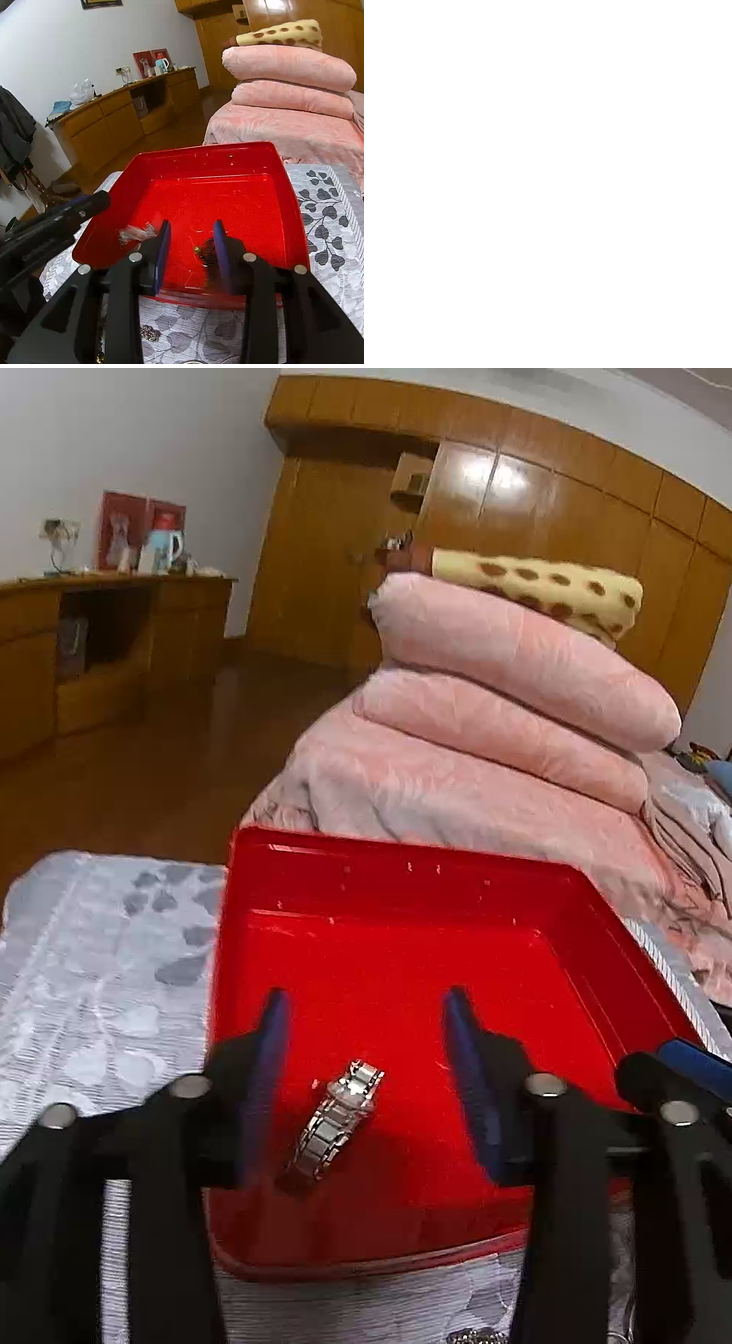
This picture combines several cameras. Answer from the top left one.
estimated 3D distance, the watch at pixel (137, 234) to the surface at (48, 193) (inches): 57.9
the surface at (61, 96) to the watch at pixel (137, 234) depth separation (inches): 42.3
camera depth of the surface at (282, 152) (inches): 21.6
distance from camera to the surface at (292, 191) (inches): 6.1
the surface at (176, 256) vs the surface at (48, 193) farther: surface at (48, 193)
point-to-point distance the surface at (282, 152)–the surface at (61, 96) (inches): 77.9
